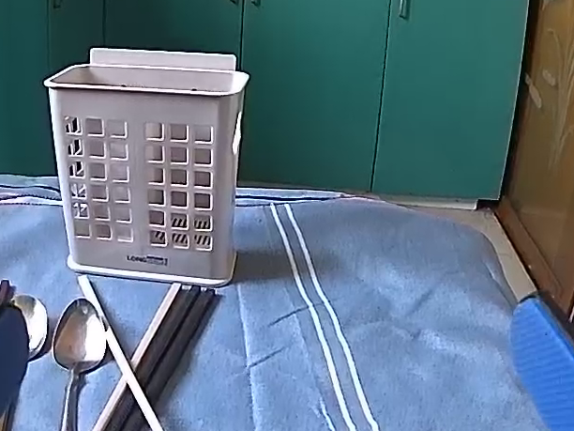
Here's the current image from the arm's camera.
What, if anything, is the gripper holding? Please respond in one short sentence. The gripper does not appear to be holding anything.
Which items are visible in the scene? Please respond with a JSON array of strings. ["utensil holder", "spoons", "chopsticks", "striped cloth", "green cabinet doors"]
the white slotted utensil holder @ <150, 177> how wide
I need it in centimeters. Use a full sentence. For the white slotted utensil holder @ <150, 177>, the width is 13.9 centimetres.
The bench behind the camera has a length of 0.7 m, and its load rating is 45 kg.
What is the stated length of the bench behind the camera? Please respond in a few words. 0.7 m
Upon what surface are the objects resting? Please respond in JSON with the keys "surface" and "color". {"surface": "cloth", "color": "blue with white stripes"}
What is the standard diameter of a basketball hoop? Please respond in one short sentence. A standard basketball hoop has an inner diameter of 18 inches, or about 46 centimeters.
